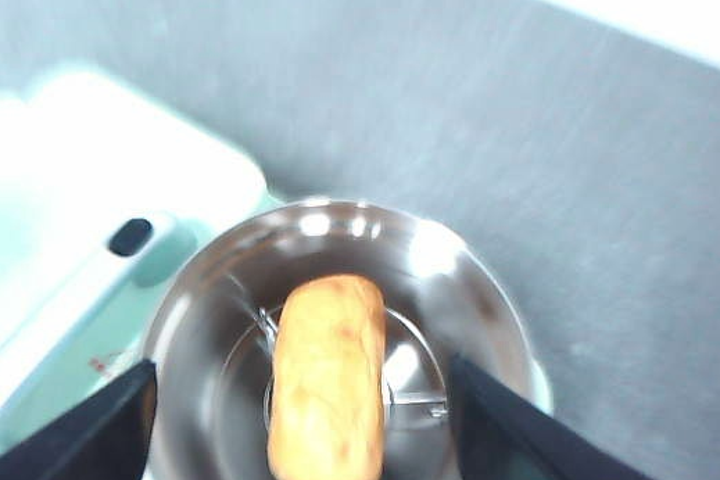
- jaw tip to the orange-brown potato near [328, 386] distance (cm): 12.4
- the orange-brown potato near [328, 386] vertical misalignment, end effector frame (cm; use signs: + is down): 7.3
